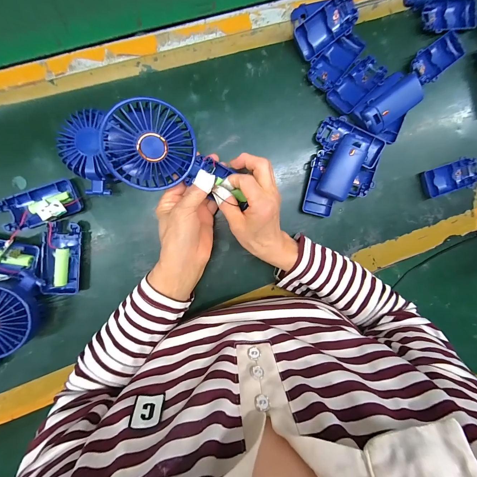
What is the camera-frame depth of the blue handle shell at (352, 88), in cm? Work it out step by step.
Edge pixels: (376, 63), (332, 107)
Actual span parallel to the image plane ≈ 9.3 cm
Span in the image = √((376 - 332)² + (107 - 63)²) = 62 px
Focal length ≈ 240 px
Distance from the camera = focal length · actual span / span in the image = 240 · 9.3 / 62 = 36.0 cm
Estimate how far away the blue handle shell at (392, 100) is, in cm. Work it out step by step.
Edge pixels: (364, 126), (420, 82)
Actual span parallel to the image plane ≈ 10.3 cm
Span in the image = √((420 - 364)² + (126 - 82)²) = 71 px
Distance from the camera = focal length · actual span / span in the image = 240 · 10.3 / 71 = 34.8 cm
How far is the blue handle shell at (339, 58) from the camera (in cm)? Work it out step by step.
Edge pixels: (311, 84), (358, 37)
Actual span parallel to the image plane ≈ 9.6 cm
Span in the image = √((358 - 311)² + (84 - 37)²) = 66 px
Distance from the camera = focal length · actual span / span in the image = 240 · 9.6 / 66 = 34.9 cm
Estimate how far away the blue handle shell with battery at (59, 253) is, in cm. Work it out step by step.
Edge pixels: (63, 221), (59, 295)
Actual span parallel to the image plane ≈ 9.7 cm
Span in the image = √((63 - 59)² + (295 - 221)²) = 74 px
Distance from the camera = focal length · actual span / span in the image = 240 · 9.7 / 74 = 31.5 cm
